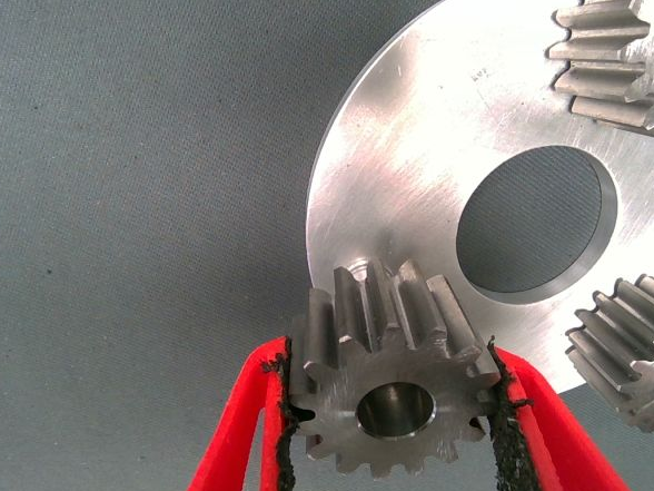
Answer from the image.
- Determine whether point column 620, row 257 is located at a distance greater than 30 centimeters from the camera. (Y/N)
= N
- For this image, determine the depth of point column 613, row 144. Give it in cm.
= 11.6
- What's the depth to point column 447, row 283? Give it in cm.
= 9.5
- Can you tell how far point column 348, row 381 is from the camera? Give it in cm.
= 7.9
